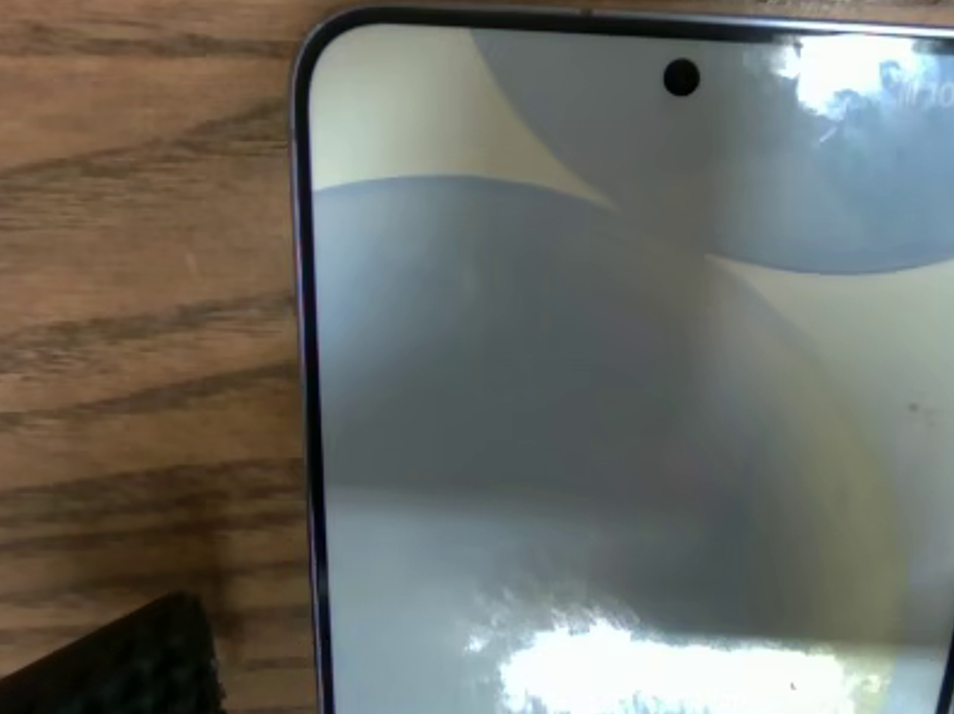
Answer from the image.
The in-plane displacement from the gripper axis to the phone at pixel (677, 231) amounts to 0.4 inches right and 1.9 inches up.
